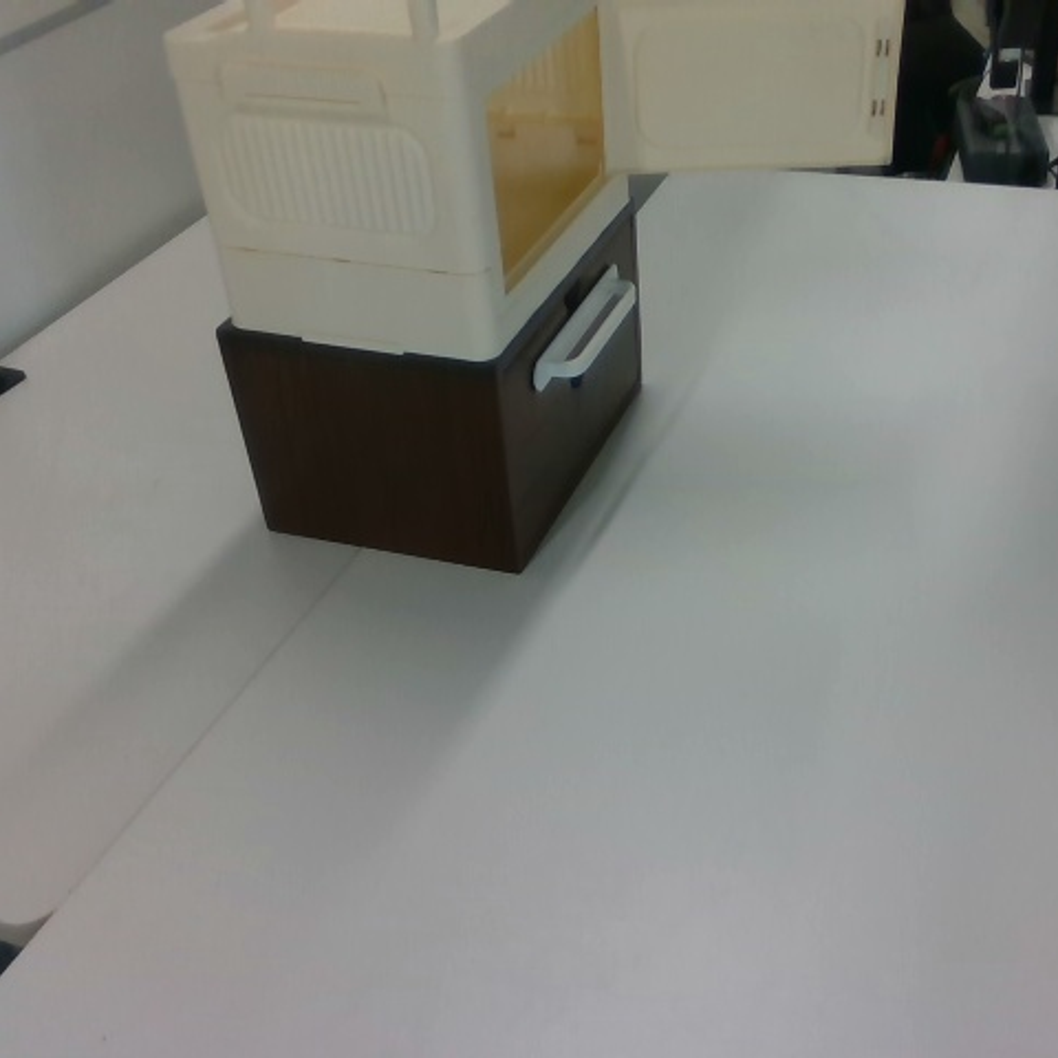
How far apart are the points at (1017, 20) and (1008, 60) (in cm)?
5.4
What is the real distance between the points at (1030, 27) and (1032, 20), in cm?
0.8
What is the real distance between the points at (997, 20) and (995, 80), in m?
0.05
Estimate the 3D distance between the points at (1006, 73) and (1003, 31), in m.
0.05
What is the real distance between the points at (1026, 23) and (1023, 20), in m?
0.004
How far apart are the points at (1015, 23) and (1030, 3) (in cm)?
2.4
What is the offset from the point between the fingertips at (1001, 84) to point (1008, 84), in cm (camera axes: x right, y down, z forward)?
0.3, 0.3, -0.8
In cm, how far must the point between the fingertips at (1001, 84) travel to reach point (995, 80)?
1.3
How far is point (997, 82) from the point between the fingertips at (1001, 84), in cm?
1.6
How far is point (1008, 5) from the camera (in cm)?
106.3
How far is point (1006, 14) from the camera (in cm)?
107.3
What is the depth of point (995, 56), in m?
1.13
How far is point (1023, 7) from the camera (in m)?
1.06
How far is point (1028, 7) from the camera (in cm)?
106.1
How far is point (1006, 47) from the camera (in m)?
1.12
